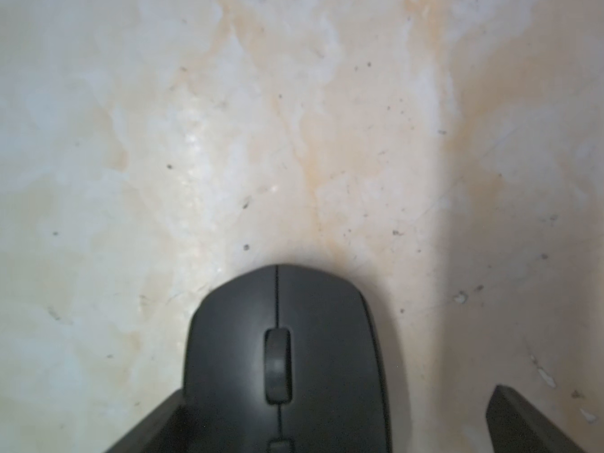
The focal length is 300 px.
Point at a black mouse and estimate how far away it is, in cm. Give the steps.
Pixel: (285, 381)
Endpoints: (184, 372), (382, 369)
Size in the image = √((382 - 184)² + (372 - 369)²) = 198 px
Physical size ≈ 5.3 cm
Distance = focal length · physical size / size in the image = 300 · 5.3 / 198 = 8.0 cm
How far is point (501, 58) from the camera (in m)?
0.10
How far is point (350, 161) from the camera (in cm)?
9.5
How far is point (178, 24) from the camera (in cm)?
9.0
